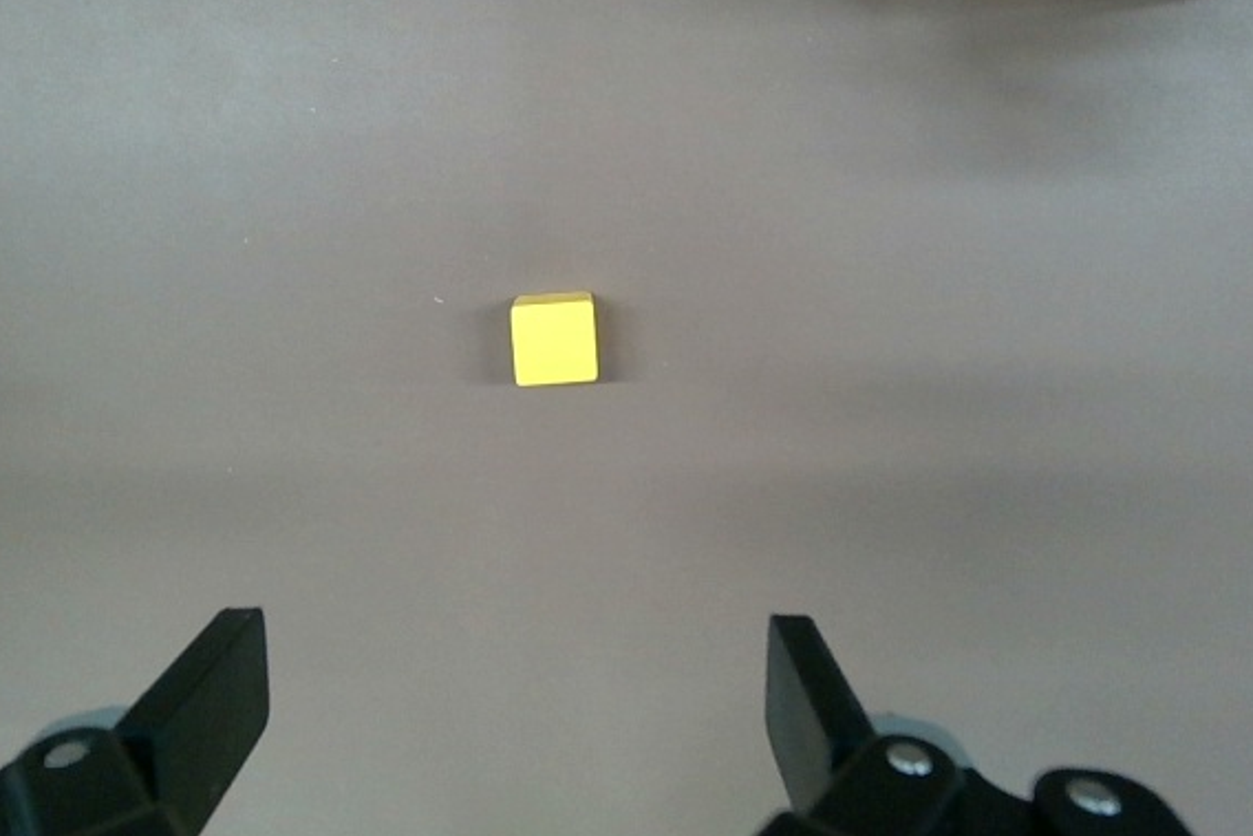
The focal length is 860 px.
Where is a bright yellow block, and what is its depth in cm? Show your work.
Position in the image: (554, 323)
Edges: (551, 293), (557, 381)
Size in the image = sqrt((557 - 551)**2 + (381 - 293)**2) = 88 px
Physical size ~ 5.3 cm
Distance = focal length * physical size / size in the image = 860 * 5.3 / 88 = 51.8 cm
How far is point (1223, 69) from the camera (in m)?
0.52
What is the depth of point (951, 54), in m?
0.53
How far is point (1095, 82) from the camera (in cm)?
52.8
